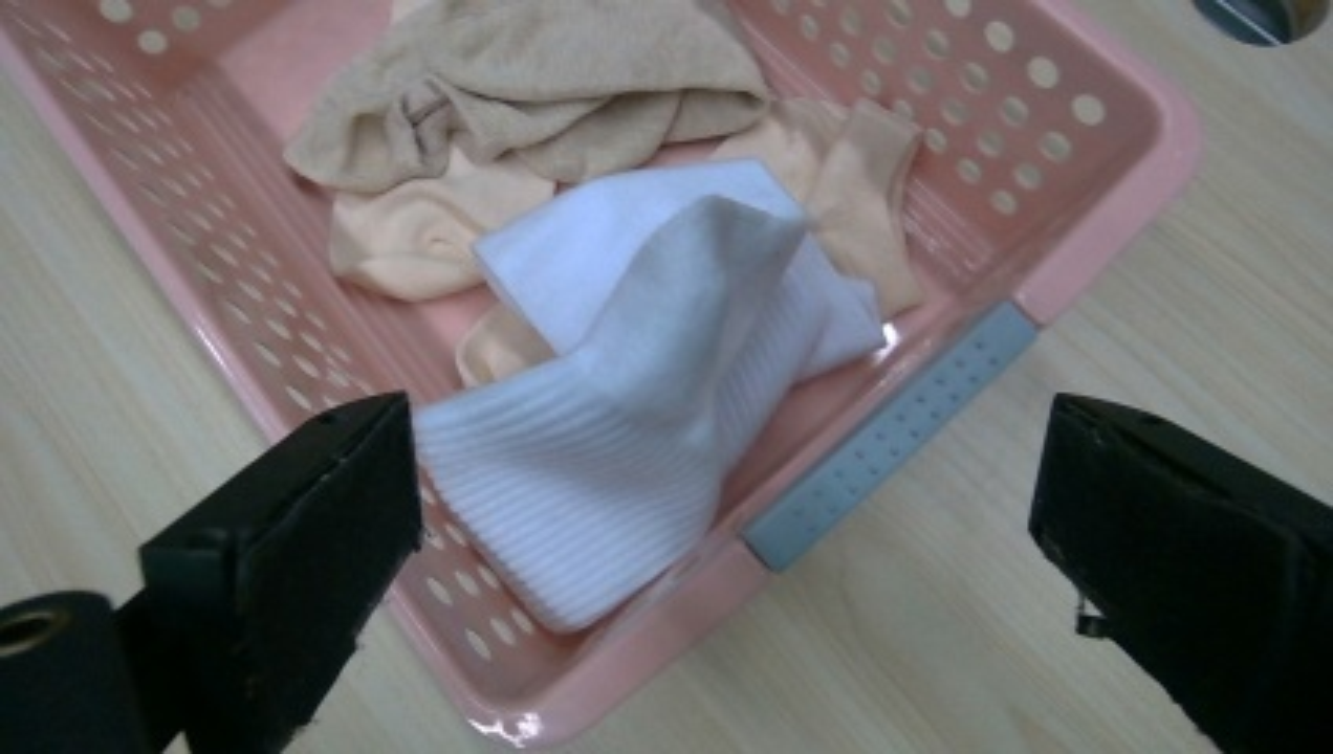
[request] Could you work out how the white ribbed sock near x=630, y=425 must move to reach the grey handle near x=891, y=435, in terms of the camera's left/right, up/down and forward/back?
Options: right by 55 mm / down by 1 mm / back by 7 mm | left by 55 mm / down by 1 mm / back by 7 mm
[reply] right by 55 mm / down by 1 mm / back by 7 mm
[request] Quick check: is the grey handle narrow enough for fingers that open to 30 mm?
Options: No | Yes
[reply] Yes
